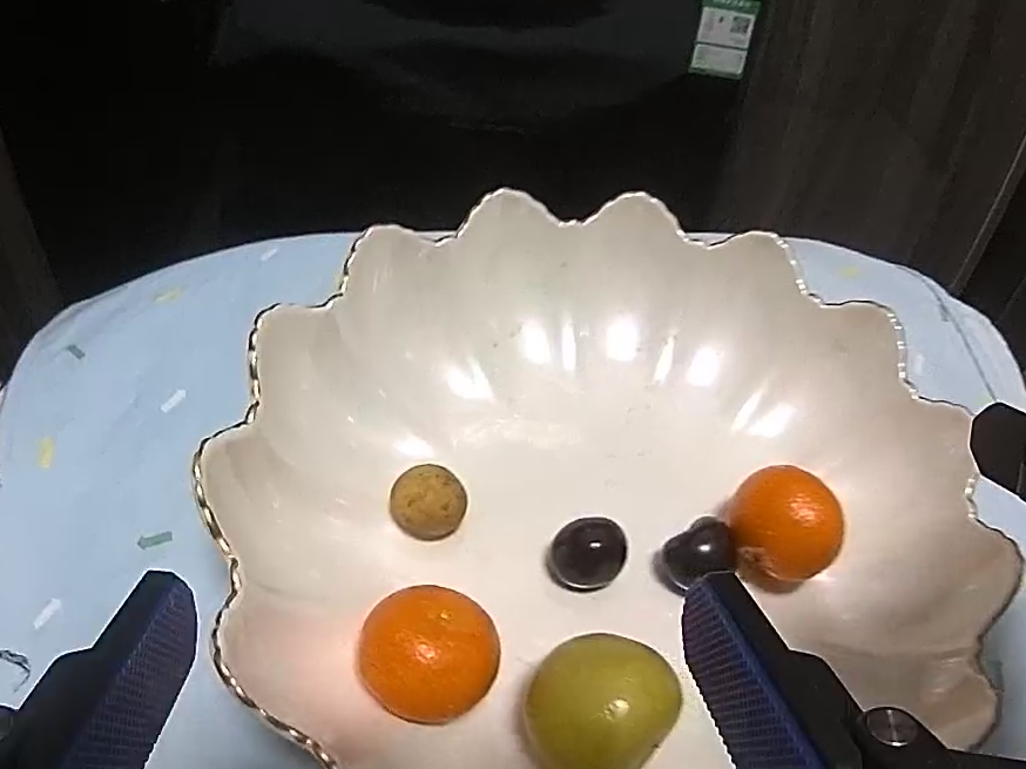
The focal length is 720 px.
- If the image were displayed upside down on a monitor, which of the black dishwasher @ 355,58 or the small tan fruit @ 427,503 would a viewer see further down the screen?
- the black dishwasher
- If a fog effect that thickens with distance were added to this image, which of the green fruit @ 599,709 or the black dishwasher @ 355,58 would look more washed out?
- the black dishwasher
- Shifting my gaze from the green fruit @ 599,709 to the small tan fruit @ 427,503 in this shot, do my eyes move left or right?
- left
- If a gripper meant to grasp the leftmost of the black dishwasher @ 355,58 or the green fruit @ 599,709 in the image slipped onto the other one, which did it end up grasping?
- the green fruit
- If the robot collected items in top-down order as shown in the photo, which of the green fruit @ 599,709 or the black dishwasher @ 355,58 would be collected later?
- the green fruit
